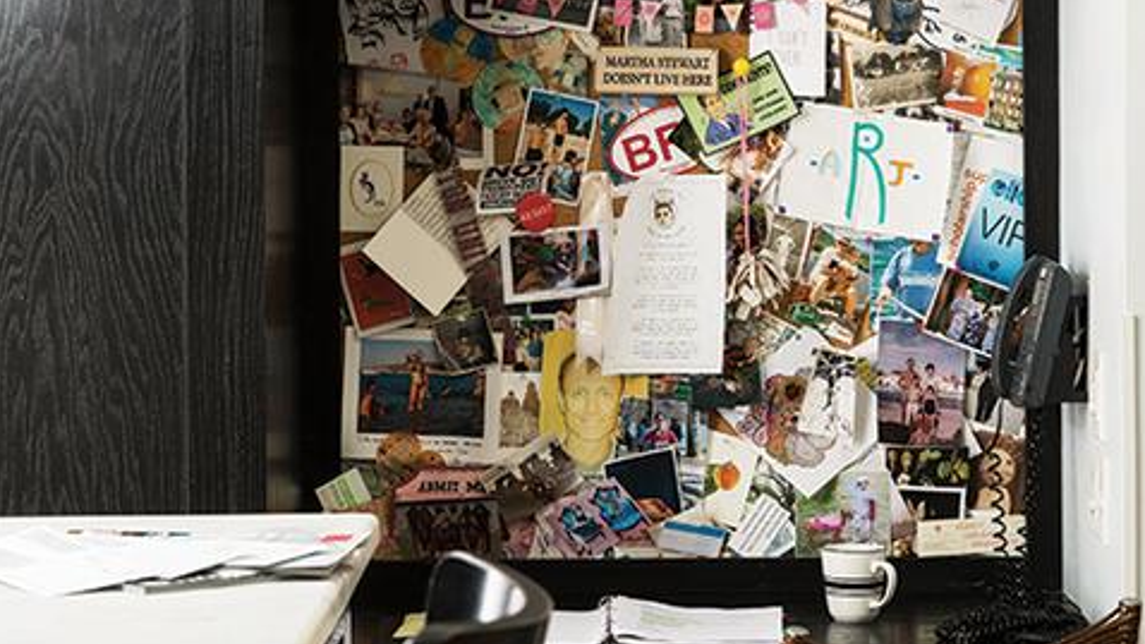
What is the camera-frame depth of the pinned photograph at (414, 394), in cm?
358.8
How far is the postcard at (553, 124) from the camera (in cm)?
360.0
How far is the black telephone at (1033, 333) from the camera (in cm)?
333.8
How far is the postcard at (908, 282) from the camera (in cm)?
360.4
